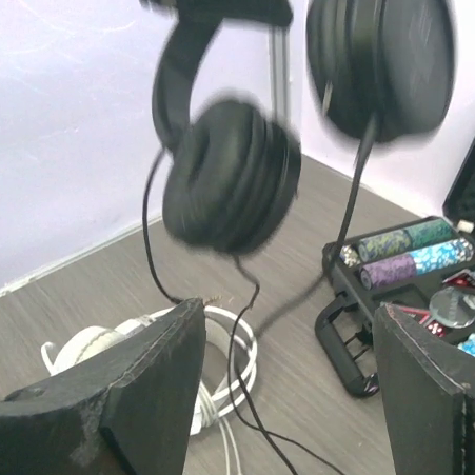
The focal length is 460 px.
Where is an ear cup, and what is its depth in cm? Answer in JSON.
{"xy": [232, 183], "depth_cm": 16.9}
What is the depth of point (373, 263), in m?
0.624
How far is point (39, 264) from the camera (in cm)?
78.8
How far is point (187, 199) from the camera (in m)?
0.181
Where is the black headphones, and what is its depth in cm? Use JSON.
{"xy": [381, 41], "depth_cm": 15.0}
